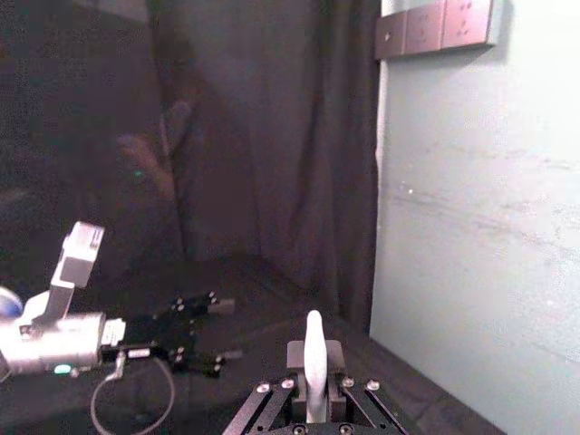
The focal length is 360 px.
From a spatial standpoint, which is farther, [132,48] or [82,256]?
[132,48]

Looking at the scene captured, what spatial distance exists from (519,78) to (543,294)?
0.39m

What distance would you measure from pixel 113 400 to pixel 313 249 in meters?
0.60

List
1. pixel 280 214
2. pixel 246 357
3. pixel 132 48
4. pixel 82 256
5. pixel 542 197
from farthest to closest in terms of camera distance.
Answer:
pixel 280 214 > pixel 132 48 > pixel 542 197 > pixel 246 357 > pixel 82 256

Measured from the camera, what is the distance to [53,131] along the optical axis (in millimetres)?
688

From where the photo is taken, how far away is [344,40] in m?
0.82

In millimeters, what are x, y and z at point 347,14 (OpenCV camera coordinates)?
(131, -461, 803)

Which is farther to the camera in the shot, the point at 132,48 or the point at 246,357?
the point at 132,48

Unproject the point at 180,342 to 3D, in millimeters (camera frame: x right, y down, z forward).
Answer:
(-125, 142, 408)

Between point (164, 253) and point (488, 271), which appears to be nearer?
point (488, 271)

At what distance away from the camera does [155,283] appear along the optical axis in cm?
80.1

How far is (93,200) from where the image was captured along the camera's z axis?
29.92 inches

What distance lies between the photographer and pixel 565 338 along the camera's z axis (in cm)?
62.5

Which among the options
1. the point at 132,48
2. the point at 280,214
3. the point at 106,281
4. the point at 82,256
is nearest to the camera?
the point at 82,256

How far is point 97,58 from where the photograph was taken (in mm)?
677

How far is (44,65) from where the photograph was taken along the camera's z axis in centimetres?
65.0

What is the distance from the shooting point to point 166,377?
514 mm

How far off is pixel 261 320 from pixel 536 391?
548mm

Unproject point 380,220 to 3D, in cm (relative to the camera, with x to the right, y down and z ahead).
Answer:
(24.0, 0.7, 94.9)

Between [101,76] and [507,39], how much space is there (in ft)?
2.47

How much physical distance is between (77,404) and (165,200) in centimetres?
46.0

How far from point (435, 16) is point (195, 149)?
1.845 feet

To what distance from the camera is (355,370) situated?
20.56 inches
